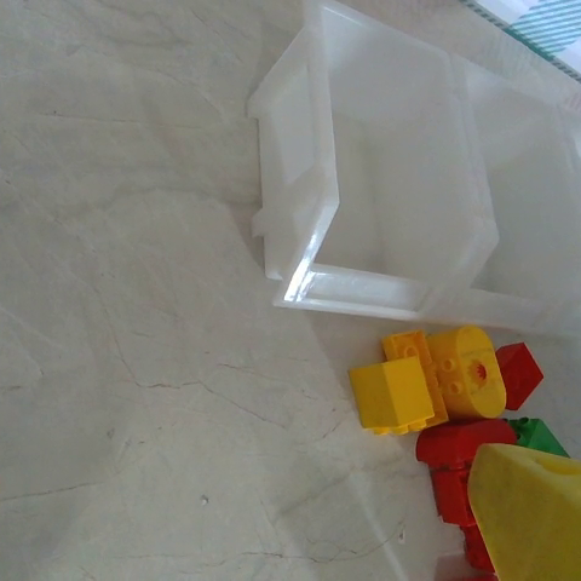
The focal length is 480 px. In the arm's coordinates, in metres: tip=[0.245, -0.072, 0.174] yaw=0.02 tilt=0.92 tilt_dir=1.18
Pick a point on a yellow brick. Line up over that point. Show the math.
Yellow brick: at (391, 390)
Going straight down, the gripper lands at: (75, 471)
Error right in the picture ≈ 0.171 m
Error up in the picture ≈ 0.044 m
Picture right, in the arm's axes = (cos(yaw), sin(yaw)) = (cos(0.02), sin(0.02)) = (1.000, 0.020)
Picture up, in the arm's axes = (-sin(yaw), cos(yaw)) = (-0.020, 1.000)
Move = error right × picture right + error up × picture up = 0.171 × (1.000, 0.020) + 0.044 × (-0.020, 1.000) = (0.170, 0.047) m
Goal = tip + move = (0.245, -0.072) + (0.170, 0.047) = (0.415, -0.025) m
Length of the move = √(0.170² + 0.047²) = 0.176 m
Lined up before the move (within 0.02 m)? 0.176 ≥ 0.02, so no
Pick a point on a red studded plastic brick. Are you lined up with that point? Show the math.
Red studded plastic brick: at (522, 375)
Going straight down, the gripper lands at: (75, 471)
Error right in the picture ≈ 0.312 m
Error up in the picture ≈ 0.064 m
Picture right, in the arm's axes = (cos(yaw), sin(yaw)) = (cos(0.02), sin(0.02)) = (1.000, 0.020)
Picture up, in the arm's axes = (-sin(yaw), cos(yaw)) = (-0.020, 1.000)
Move = error right × picture right + error up × picture up = 0.312 × (1.000, 0.020) + 0.064 × (-0.020, 1.000) = (0.311, 0.070) m
Goal = tip + move = (0.245, -0.072) + (0.311, 0.070) = (0.556, -0.002) m
Length of the move = √(0.311² + 0.070²) = 0.319 m
Lined up (within 0.02 m)? 0.319 ≥ 0.02, so no
